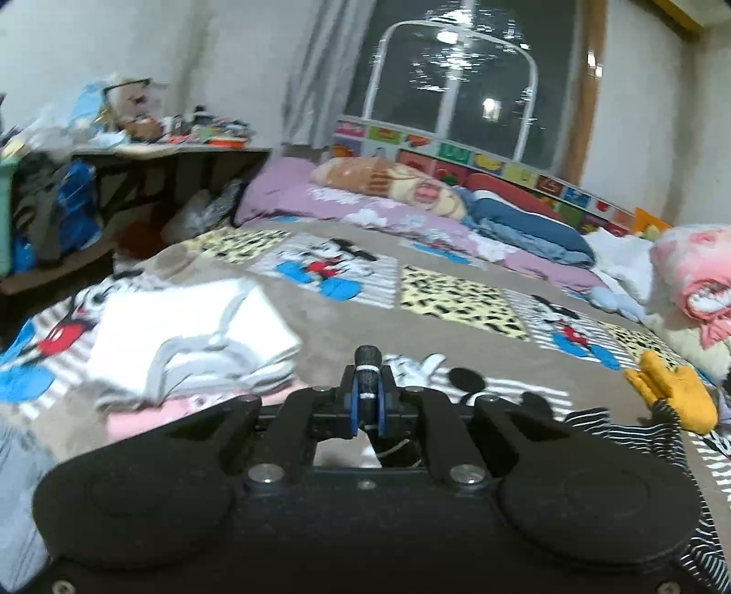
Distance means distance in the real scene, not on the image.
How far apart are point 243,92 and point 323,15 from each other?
0.603 m

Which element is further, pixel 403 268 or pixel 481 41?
pixel 481 41

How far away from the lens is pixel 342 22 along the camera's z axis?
123.3 centimetres

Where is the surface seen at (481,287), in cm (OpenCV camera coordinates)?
(29.7, -1.8, 86.1)

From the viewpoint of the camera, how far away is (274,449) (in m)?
0.067

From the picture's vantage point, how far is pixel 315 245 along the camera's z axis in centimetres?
88.2

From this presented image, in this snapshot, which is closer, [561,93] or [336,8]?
[336,8]

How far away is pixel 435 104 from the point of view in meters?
1.470

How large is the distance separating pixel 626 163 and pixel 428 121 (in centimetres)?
114.7

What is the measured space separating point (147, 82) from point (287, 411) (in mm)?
1744

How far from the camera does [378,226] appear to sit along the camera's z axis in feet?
3.834

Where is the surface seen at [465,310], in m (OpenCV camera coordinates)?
(0.203, 0.033, 0.690)

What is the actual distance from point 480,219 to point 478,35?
3.448 ft

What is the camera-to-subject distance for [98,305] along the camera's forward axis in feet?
1.289

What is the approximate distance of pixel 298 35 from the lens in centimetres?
137.7

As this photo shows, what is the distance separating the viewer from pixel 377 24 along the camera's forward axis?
1322mm

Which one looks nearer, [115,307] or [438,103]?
[115,307]

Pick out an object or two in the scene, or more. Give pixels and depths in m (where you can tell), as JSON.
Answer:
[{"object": "cluttered desk", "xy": [136, 151], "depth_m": 0.754}, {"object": "yellow garment", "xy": [672, 392]}, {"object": "folded white garment", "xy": [192, 333], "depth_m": 0.308}]
